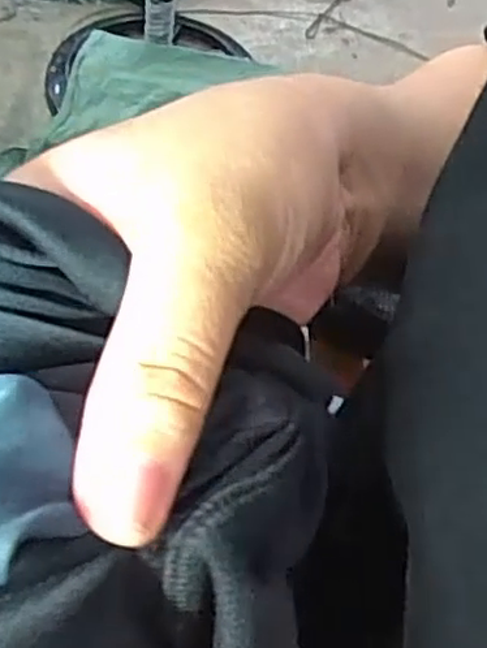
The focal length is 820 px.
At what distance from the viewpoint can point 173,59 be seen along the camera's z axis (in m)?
1.378

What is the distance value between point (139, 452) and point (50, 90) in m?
1.557

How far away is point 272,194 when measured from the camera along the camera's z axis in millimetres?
173

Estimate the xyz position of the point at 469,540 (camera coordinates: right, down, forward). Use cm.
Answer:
(4.6, 4.4, 18.0)

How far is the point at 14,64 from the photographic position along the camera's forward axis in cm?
147.8

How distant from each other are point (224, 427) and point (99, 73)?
1313 mm

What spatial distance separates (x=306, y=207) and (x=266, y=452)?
0.053 meters

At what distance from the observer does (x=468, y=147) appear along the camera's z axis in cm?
22.5

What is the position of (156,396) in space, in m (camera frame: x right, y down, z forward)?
(-0.016, 0.013, 0.150)

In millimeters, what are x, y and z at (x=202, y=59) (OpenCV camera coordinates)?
(-70, -452, 1367)

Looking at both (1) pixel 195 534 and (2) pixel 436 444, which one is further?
(2) pixel 436 444

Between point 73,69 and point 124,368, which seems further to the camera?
point 73,69

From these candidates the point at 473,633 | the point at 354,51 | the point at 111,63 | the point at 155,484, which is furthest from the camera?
the point at 354,51

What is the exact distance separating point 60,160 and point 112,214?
0.018m

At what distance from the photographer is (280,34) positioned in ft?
5.422

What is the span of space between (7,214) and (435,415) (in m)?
0.105

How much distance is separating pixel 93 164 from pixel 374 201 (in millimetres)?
92

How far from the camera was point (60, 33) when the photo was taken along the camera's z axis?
1.557 meters

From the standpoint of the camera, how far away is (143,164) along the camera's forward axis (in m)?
0.178

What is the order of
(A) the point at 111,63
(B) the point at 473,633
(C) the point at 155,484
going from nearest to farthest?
1. (C) the point at 155,484
2. (B) the point at 473,633
3. (A) the point at 111,63

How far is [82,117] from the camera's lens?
4.432ft

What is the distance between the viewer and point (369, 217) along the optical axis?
0.238m

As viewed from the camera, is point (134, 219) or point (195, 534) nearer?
point (195, 534)
